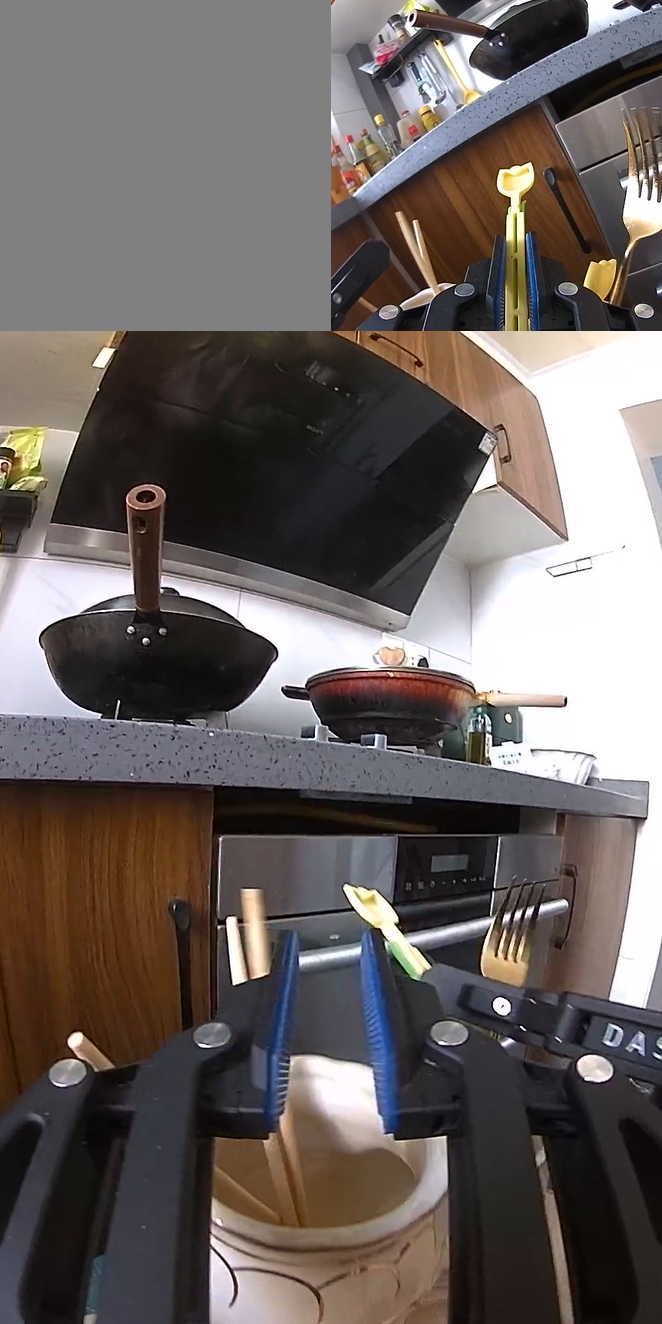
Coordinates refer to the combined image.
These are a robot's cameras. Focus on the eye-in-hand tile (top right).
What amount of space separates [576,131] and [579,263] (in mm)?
220

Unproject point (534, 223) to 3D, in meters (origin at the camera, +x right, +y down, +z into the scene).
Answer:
(0.059, 0.092, 0.381)

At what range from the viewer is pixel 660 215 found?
0.294 feet

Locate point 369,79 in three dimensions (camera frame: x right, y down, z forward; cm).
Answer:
(-59.9, -40.6, 100.1)

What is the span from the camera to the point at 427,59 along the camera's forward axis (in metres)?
0.911

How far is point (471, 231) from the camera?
1.408ft

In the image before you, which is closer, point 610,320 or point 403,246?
point 610,320

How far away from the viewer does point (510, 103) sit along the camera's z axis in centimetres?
31.4

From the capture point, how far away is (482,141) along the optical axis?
37.3cm

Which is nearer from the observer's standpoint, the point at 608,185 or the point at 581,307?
the point at 581,307

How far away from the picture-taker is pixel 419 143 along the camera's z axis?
38.1cm

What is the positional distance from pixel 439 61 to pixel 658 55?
0.802 meters

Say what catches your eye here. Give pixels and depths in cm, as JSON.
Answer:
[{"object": "yellow-green plastic utensil", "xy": [517, 278], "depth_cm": 10.3}]

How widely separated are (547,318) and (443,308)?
33 mm

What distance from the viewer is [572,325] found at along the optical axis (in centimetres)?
6.2

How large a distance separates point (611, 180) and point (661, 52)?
253 mm

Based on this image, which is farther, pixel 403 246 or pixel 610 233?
pixel 403 246

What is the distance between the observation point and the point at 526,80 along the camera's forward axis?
0.980 ft
